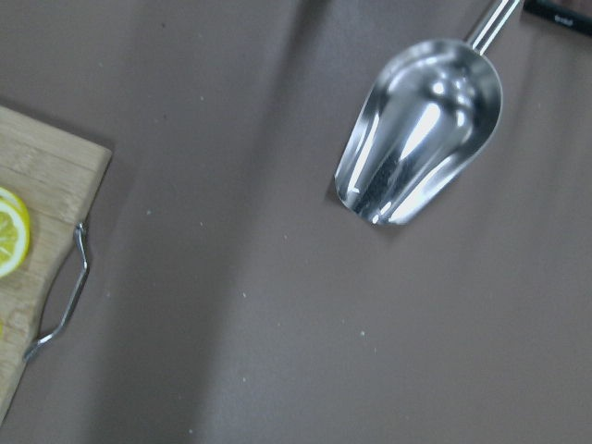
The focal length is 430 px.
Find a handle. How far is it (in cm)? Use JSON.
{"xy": [496, 20], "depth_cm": 35.4}
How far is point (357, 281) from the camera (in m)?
0.356
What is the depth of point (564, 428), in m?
0.365
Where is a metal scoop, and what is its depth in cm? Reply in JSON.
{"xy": [430, 113], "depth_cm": 33.2}
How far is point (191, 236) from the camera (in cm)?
35.0
